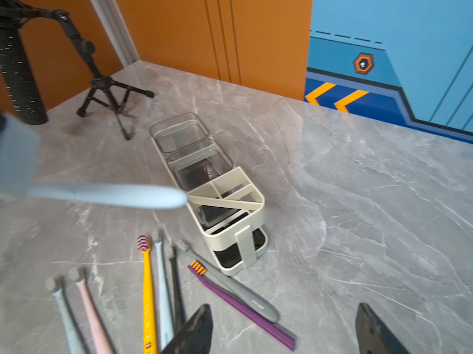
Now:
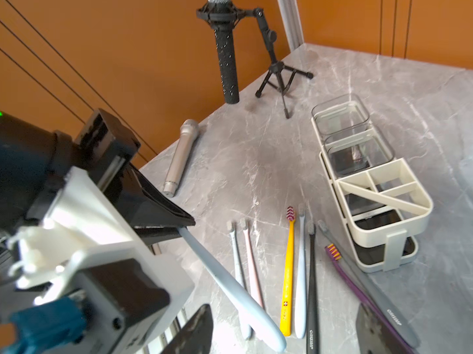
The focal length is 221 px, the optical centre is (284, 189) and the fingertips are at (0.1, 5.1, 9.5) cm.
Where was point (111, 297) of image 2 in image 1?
out of view
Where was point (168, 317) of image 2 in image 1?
out of view
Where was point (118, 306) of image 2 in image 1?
out of view
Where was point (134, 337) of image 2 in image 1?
out of view
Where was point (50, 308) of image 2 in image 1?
out of view
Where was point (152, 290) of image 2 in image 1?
out of view
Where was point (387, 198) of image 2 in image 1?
[231, 202]
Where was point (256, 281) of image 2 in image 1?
[105, 338]
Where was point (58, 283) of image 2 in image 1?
out of view
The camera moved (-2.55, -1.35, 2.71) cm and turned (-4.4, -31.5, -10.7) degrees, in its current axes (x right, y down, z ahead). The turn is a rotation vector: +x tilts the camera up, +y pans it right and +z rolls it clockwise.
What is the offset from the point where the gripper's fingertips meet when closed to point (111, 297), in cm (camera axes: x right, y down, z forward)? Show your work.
In image 1: out of view, so can't triangulate
Depth by eye ≈ 8.7 cm
Right of the camera ≈ -6.8 cm
Down from the camera ≈ 4.0 cm
From the fingertips = (right, down, depth) − fingertips = (-6.8, 4.0, 8.7) − (0.1, 5.1, 9.5) = (-6.9, -1.1, -0.8) cm
Would the fingertips close on that exact spot? no
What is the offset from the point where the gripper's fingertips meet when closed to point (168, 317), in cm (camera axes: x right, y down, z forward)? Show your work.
In image 1: out of view, so can't triangulate
Depth by eye ≈ 11.0 cm
Right of the camera ≈ -5.8 cm
Down from the camera ≈ 5.9 cm
From the fingertips = (right, down, depth) − fingertips = (-5.8, 5.9, 11.0) − (0.1, 5.1, 9.5) = (-5.9, 0.8, 1.5) cm
Would the fingertips close on that exact spot? no
